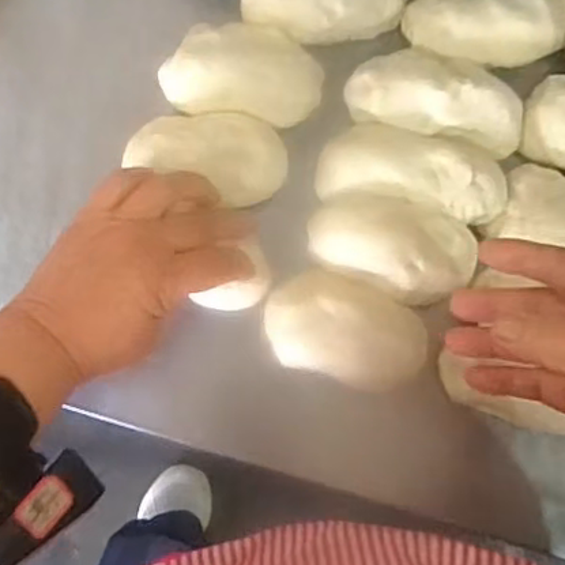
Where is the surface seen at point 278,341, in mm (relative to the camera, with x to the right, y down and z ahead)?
(-3, 33, 471)

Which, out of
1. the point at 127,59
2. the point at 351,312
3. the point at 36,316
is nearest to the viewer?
the point at 36,316

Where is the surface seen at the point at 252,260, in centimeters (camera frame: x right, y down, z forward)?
(-1.8, -1.2, 47.6)

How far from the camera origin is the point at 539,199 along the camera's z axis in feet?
1.606

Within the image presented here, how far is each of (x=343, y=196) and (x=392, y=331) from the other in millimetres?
85

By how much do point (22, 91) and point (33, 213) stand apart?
3.16 inches

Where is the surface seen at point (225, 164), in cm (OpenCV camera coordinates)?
(-3.3, -6.7, 47.4)

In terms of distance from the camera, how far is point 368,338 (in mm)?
468

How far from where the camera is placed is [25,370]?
1.258 ft

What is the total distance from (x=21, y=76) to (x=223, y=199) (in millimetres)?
162

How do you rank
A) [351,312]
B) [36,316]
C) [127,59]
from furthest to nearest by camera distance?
[127,59] → [351,312] → [36,316]

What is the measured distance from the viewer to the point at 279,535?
444 mm

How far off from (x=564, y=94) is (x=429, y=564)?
0.268 meters

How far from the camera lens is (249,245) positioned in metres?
0.479

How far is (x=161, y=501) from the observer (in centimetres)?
119.9

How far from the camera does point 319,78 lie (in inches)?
20.06

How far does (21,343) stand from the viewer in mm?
389

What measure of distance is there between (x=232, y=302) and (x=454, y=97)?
0.169m

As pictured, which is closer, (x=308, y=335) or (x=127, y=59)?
(x=308, y=335)

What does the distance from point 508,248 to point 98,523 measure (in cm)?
97.0

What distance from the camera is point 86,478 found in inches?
15.78

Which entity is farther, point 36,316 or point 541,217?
point 541,217
